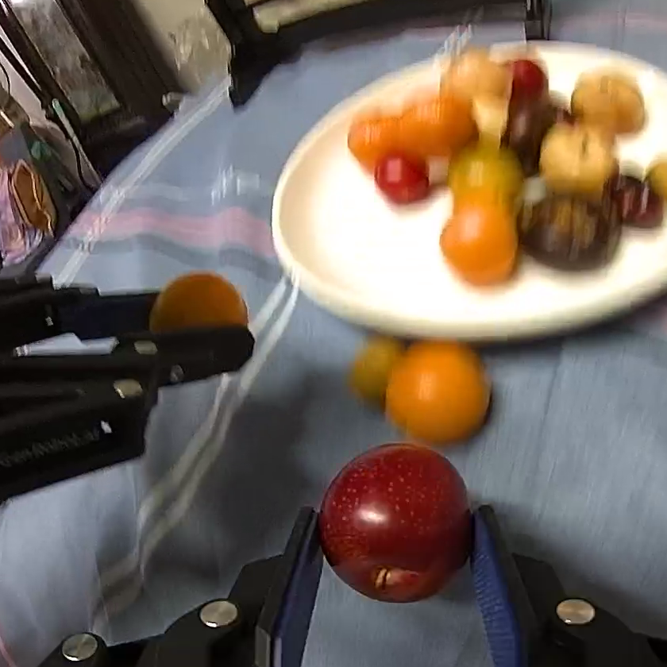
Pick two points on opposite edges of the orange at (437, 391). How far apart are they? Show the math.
Real size ≈ 3.8 cm
Edges: (388, 382), (488, 402)
Apparent size = √((488 − 388)² + (402 − 382)²) = 102 px
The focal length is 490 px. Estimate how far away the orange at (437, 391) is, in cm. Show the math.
Distance from the camera = focal length × real size ÷ apparent size = 490 × 3.8 ÷ 102 = 18.3 cm
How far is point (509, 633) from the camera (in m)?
0.075
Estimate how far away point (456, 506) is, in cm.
11.0
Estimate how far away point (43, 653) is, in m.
0.202
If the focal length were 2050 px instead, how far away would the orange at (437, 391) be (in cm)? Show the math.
Distance from the camera = focal length × real size ÷ apparent size = 2050 × 3.8 ÷ 102 = 76.4 cm
